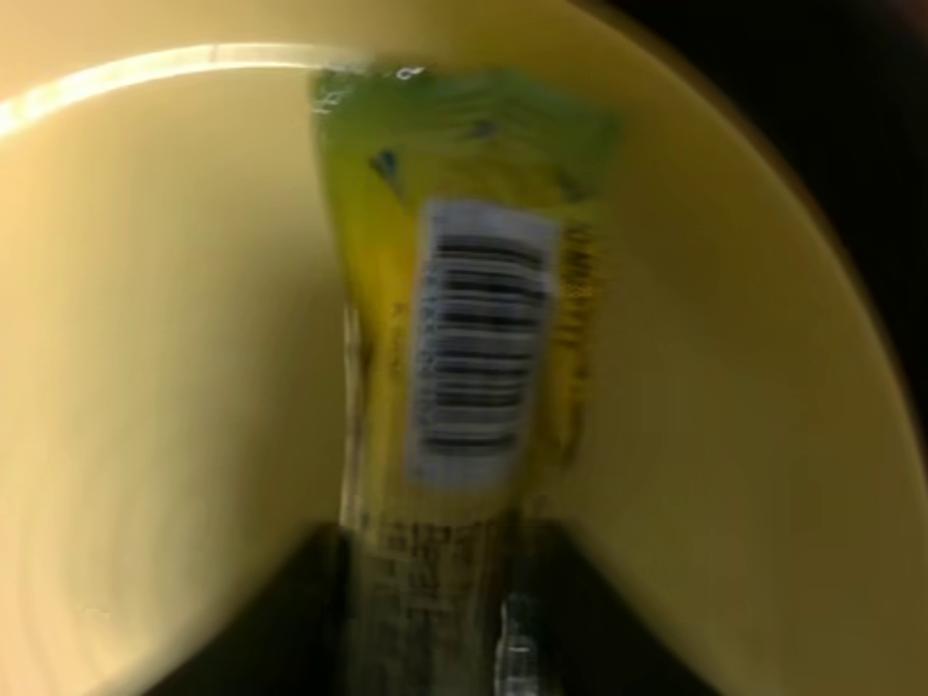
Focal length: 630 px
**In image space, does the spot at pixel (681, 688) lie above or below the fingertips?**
below

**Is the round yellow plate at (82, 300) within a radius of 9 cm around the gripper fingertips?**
yes

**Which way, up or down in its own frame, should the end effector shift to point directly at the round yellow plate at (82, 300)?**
up

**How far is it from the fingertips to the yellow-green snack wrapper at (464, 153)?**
0.061 m

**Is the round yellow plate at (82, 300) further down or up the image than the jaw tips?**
up

